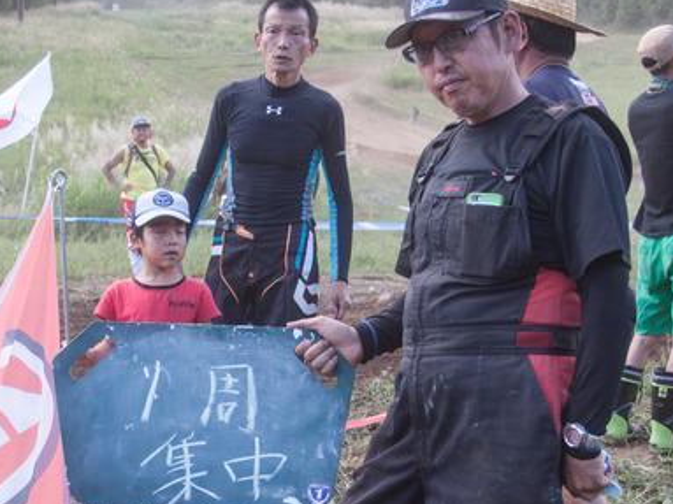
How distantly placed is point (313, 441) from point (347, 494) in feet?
1.63

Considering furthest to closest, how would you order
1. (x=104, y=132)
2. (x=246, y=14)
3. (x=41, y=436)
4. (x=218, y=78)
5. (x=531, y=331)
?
1. (x=246, y=14)
2. (x=218, y=78)
3. (x=104, y=132)
4. (x=41, y=436)
5. (x=531, y=331)

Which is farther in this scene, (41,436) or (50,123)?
(50,123)

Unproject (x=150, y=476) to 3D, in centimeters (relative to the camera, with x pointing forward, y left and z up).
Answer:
(313, 59, -71)

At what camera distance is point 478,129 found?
2.56 meters

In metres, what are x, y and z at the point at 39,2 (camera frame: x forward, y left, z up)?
(61.89, 18.36, 15.41)

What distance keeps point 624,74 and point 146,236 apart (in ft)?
143

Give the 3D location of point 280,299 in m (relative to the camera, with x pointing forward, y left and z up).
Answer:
(4.51, 0.25, -0.21)

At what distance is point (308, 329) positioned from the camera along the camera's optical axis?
2956 millimetres

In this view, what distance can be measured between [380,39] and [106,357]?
177 ft

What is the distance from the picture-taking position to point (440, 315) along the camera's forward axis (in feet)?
8.02

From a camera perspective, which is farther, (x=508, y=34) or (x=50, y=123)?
(x=50, y=123)

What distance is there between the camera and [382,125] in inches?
1565

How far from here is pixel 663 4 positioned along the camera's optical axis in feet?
184

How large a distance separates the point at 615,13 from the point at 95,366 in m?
58.6

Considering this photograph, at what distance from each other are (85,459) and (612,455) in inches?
129

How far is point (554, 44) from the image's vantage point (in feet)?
11.8

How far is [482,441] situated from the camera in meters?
2.32

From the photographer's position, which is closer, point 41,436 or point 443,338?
point 443,338

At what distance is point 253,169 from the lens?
180 inches

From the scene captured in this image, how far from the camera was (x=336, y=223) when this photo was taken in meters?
4.80

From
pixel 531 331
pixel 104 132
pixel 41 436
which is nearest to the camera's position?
pixel 531 331

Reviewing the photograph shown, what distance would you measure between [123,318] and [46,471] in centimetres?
123
